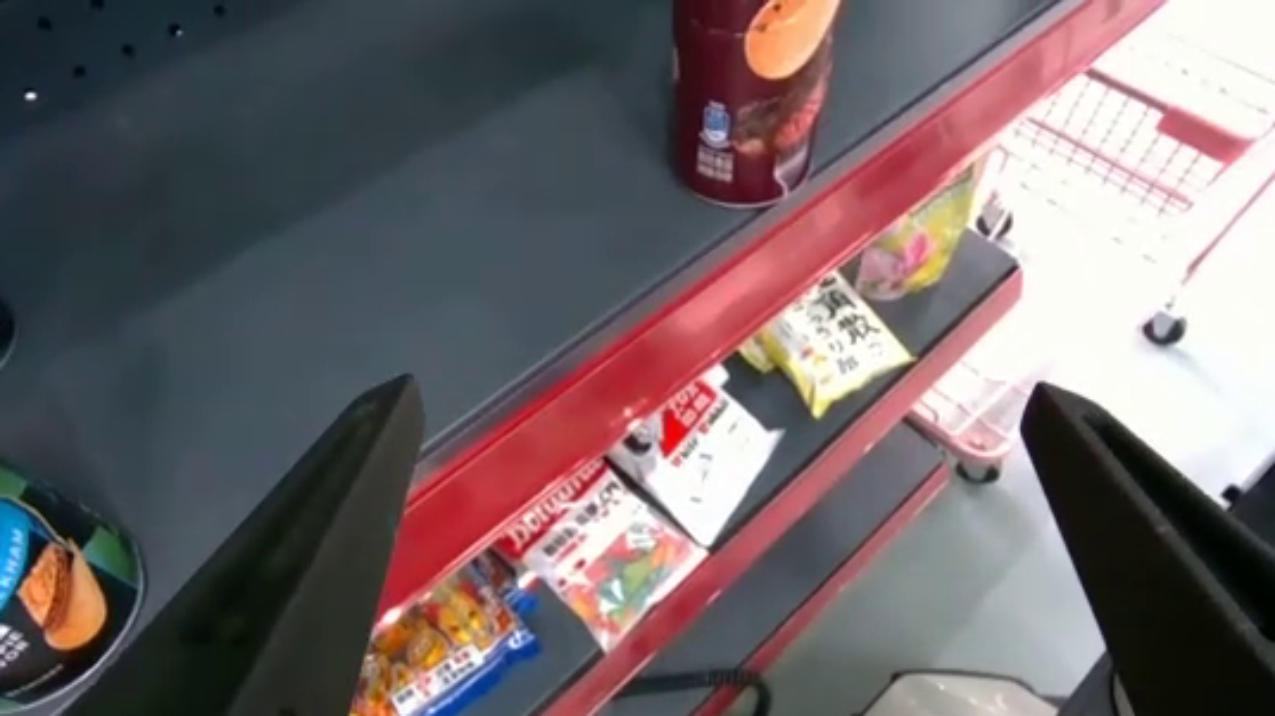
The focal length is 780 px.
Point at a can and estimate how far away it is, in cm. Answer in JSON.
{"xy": [752, 44], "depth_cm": 28.0}
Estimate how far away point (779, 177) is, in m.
0.332
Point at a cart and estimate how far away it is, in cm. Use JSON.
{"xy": [1154, 146], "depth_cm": 72.7}
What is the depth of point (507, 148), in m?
0.361
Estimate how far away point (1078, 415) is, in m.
0.112
